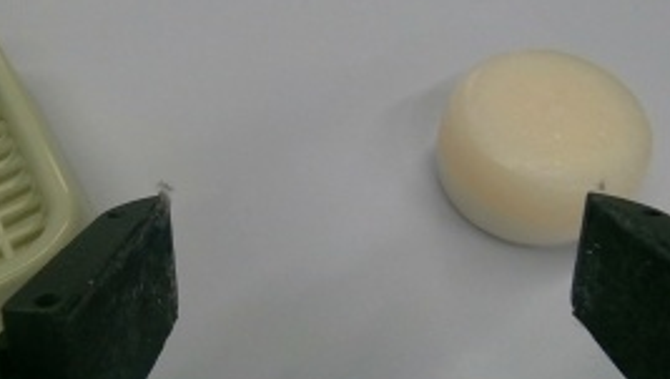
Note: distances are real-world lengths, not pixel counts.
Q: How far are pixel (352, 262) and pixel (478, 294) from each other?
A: about 42 millimeters
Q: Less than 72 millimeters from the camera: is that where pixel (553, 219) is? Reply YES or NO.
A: NO
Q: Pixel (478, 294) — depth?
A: about 176 millimeters
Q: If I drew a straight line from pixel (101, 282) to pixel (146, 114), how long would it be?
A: about 156 millimeters
